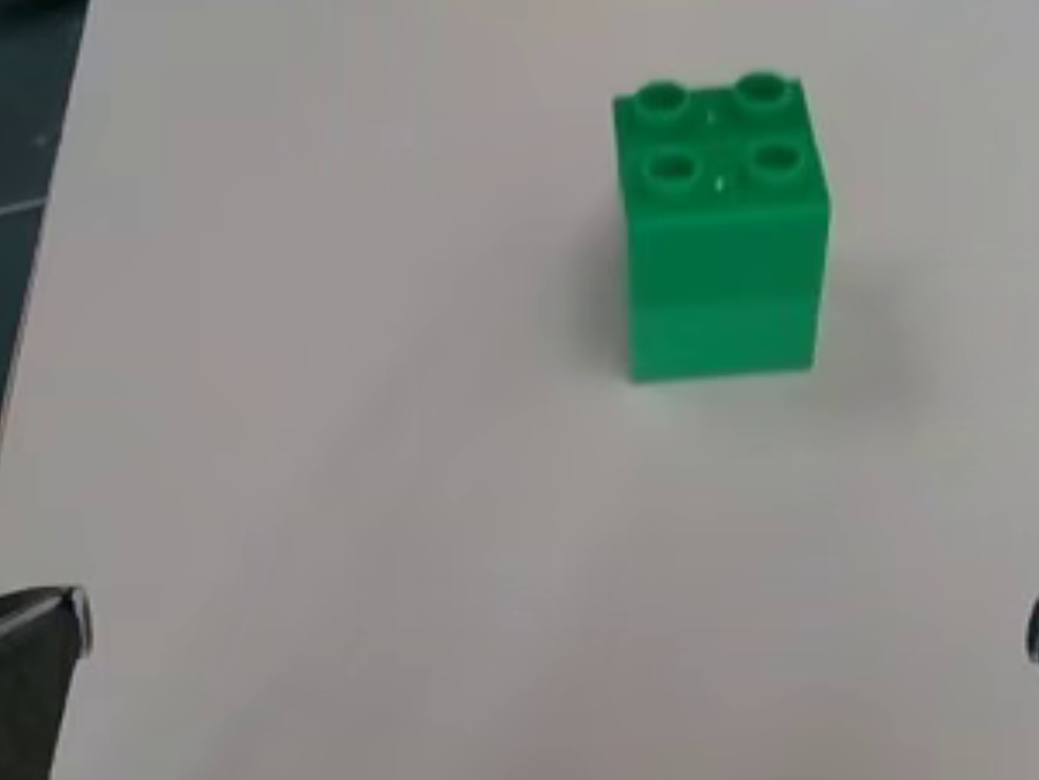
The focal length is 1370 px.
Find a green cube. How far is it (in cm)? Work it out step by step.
Pixel: (723, 181)
Endpoints: (717, 86), (737, 372)
Size in pixels = √((737 - 717)² + (372 - 86)²) = 287 px
Actual size ≈ 4.4 cm
Distance from the camera = focal length · actual size / size in pixels = 1370 · 4.4 / 287 = 21.0 cm
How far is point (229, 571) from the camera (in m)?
0.217
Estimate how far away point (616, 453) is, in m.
0.222
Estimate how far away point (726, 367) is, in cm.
21.8
